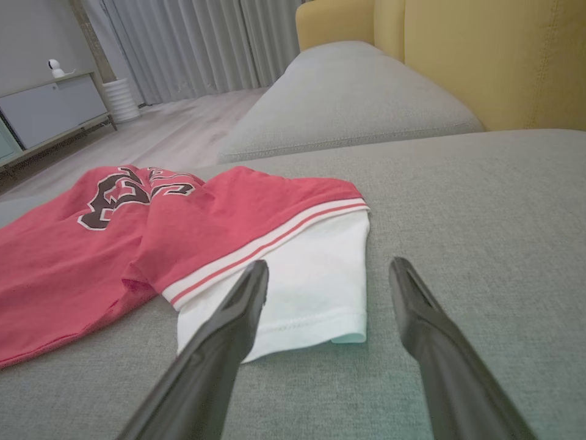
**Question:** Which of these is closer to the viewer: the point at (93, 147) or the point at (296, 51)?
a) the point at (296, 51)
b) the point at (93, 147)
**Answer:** b)

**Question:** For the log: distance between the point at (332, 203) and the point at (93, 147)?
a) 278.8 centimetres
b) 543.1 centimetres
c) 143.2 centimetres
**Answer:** a)

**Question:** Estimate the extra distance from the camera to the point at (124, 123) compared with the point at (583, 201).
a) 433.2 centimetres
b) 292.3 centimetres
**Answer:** b)

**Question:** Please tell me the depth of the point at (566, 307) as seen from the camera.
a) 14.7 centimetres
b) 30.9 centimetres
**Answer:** a)

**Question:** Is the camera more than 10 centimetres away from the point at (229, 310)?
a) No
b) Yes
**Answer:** a)

